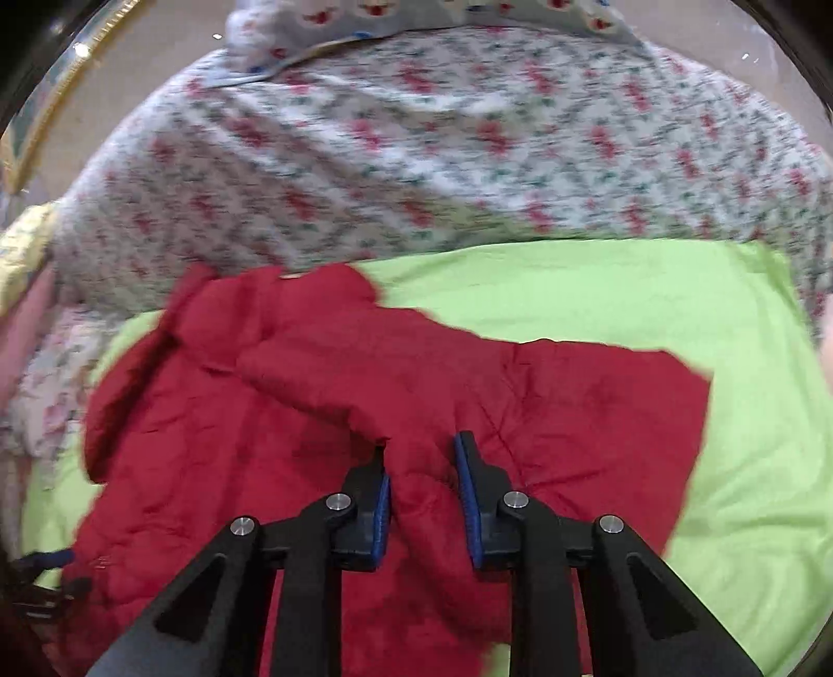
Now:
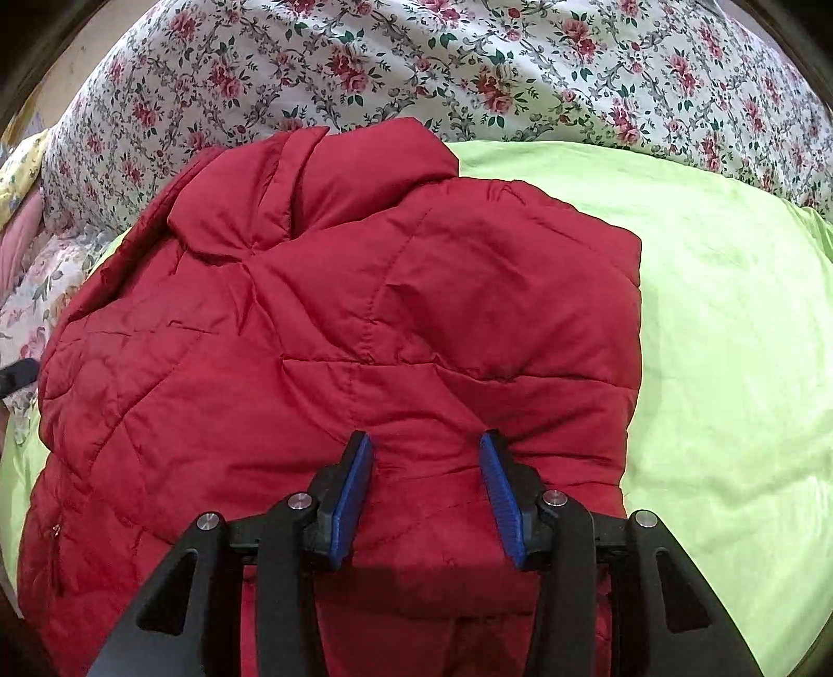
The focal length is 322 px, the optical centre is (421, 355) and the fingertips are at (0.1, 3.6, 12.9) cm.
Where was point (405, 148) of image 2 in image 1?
[337, 291]
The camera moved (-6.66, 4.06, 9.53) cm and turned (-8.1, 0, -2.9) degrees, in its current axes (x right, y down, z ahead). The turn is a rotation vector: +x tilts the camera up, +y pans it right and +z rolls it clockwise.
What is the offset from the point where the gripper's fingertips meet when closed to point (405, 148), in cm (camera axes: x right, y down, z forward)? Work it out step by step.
Same point in image 1: (337, 291)
Lens distortion: too large to triangulate
Depth by eye ≈ 19.2 cm
Right of the camera ≈ -1.2 cm
Down from the camera ≈ -14.6 cm
From the fingertips = (right, down, depth) − fingertips = (-1.2, -14.6, 19.2) − (0.1, 3.6, 12.9) = (-1.3, -18.2, 6.3) cm
Is that point where the fingertips would close? no
